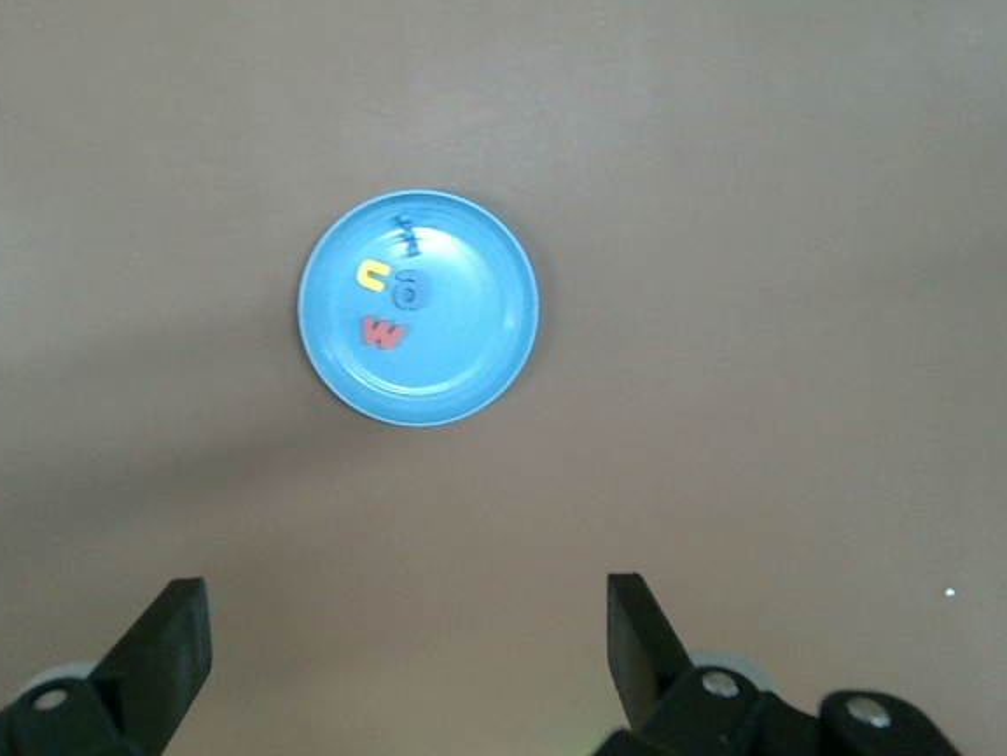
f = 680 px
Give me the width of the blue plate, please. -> roughly 19.8 centimeters
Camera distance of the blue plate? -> roughly 57.8 centimeters
